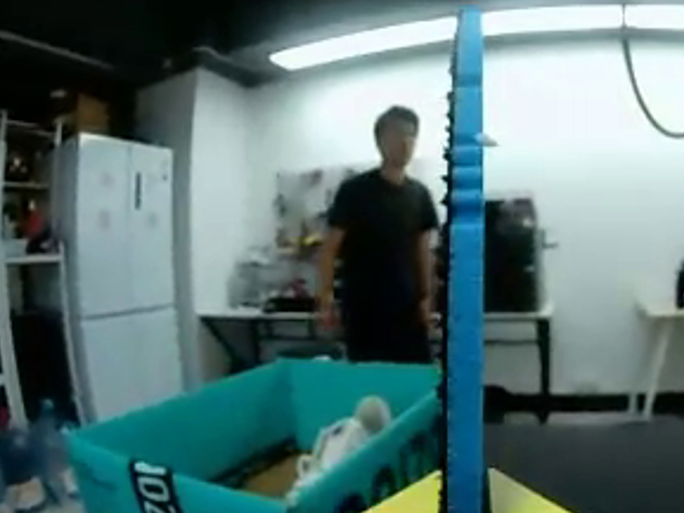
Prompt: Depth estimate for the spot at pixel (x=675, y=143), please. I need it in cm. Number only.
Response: 253.3

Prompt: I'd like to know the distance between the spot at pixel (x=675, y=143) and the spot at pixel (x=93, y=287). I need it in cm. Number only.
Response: 368.9

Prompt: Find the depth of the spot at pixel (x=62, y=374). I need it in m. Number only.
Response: 2.699

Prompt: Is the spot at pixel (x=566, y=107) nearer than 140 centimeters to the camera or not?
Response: No

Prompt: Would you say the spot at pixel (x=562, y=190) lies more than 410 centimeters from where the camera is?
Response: No

